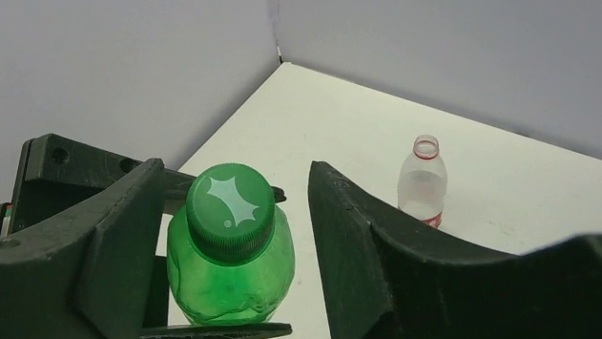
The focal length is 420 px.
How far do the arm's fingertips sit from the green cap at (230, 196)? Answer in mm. 13
